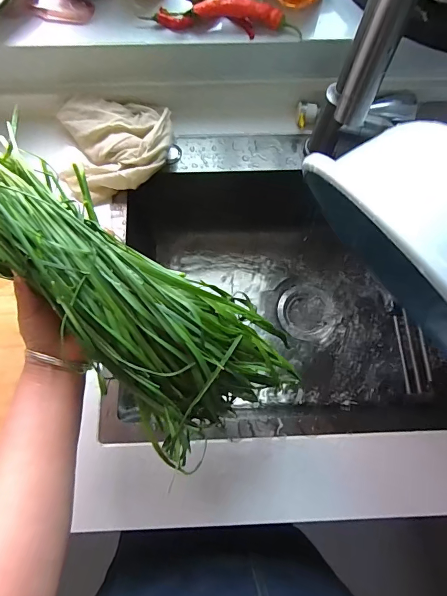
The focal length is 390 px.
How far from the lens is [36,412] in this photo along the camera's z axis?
0.35 metres

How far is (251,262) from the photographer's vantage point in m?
0.78

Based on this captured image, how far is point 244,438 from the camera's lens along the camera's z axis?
0.50 metres

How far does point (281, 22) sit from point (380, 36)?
0.35 metres

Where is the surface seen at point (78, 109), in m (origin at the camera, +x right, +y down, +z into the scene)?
(-0.218, -0.283, 0.568)

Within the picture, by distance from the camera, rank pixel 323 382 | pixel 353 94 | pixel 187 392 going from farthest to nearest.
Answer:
1. pixel 323 382
2. pixel 187 392
3. pixel 353 94

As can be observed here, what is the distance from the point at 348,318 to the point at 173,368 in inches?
19.92

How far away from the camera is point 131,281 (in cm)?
31.9

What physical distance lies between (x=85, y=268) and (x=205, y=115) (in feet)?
1.97

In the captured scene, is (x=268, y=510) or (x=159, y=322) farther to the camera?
(x=268, y=510)

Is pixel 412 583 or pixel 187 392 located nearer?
pixel 187 392

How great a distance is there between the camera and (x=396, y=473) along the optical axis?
493mm

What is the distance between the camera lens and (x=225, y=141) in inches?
24.52

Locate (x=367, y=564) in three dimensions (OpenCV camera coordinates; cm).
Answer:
(44.9, 83.2, 129.9)

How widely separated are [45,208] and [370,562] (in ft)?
4.79

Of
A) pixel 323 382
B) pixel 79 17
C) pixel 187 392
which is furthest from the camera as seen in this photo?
pixel 323 382

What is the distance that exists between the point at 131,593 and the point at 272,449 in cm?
22.3

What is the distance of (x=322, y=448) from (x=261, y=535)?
0.23m

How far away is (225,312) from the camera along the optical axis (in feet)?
1.12

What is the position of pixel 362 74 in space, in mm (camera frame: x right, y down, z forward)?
(97, -156, 266)

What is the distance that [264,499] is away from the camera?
48.7 centimetres

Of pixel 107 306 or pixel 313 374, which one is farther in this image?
pixel 313 374

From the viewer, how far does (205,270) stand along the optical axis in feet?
2.51
